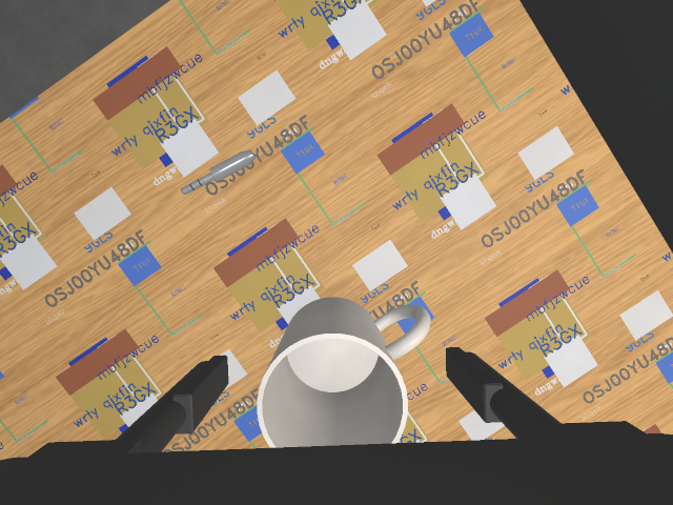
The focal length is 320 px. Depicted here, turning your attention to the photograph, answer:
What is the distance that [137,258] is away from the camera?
0.909ft

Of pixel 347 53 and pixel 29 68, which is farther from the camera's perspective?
pixel 29 68

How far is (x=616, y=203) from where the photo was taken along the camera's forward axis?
0.278 metres

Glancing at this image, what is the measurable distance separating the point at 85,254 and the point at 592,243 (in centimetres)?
44.1

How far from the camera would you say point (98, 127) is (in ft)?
0.884

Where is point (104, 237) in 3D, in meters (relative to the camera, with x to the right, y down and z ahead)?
(-0.200, -0.013, 0.276)

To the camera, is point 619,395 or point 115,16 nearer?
point 619,395

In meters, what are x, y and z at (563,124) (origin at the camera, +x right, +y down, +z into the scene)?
(0.194, -0.109, 0.273)

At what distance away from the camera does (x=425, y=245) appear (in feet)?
0.915

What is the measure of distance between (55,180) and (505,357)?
0.420 metres

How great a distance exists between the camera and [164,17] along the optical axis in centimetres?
26.4

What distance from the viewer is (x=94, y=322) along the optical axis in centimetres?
28.0

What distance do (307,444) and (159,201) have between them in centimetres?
22.4

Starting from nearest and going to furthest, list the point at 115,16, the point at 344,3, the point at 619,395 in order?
the point at 344,3
the point at 619,395
the point at 115,16

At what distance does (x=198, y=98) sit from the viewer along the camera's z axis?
26.9 centimetres

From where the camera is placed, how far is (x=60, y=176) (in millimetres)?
272

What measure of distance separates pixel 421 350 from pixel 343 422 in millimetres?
93
